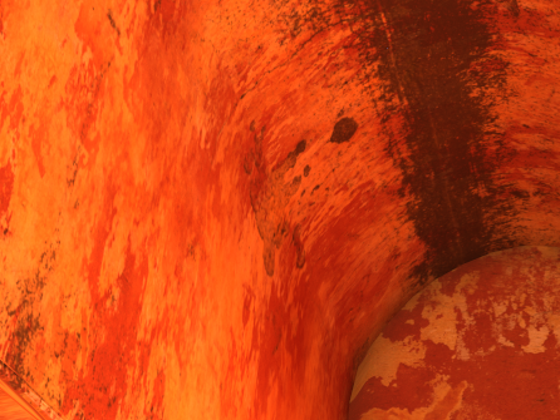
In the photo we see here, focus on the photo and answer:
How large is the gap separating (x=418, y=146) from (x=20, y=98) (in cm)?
291

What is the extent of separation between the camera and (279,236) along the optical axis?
5155mm

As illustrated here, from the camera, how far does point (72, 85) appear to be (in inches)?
134

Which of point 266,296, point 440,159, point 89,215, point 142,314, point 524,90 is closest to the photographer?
point 89,215

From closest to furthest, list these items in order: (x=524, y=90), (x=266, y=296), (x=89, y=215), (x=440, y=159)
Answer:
(x=89, y=215)
(x=266, y=296)
(x=524, y=90)
(x=440, y=159)

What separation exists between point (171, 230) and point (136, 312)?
0.43m

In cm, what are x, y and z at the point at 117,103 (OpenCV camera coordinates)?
(-47, -32, 368)

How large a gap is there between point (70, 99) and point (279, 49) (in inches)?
60.9

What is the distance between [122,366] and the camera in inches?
138

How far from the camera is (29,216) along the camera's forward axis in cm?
309

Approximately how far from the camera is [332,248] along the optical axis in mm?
5698

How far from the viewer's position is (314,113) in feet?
16.8

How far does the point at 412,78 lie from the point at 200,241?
5.28ft

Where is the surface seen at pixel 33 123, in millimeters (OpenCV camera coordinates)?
(-598, -217, 3162)

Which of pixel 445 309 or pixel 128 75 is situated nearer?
pixel 128 75

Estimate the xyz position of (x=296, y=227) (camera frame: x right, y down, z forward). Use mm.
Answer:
(80, 83, 5358)

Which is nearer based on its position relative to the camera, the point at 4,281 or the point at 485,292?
the point at 4,281

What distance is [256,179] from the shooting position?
4.89 meters

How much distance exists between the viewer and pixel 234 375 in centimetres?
445

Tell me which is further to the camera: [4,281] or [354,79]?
[354,79]

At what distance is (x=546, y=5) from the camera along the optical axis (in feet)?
16.2

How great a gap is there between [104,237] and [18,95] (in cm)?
55

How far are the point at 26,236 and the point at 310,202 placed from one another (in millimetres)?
2442
